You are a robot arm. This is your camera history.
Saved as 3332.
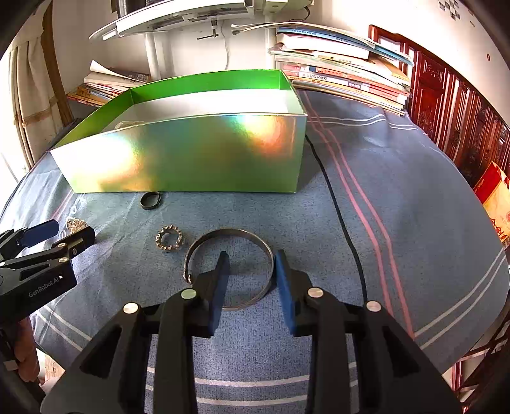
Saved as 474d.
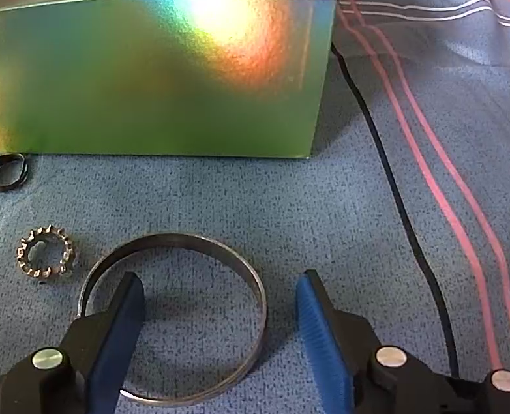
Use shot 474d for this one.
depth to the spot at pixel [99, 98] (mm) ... 139
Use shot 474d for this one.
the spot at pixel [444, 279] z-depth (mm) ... 136
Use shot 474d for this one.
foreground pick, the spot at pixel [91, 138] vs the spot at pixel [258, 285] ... spot at pixel [258, 285]
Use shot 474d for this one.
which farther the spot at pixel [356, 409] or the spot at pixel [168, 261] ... spot at pixel [168, 261]
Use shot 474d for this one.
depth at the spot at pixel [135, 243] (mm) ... 136
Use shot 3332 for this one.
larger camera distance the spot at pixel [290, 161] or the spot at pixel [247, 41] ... spot at pixel [247, 41]
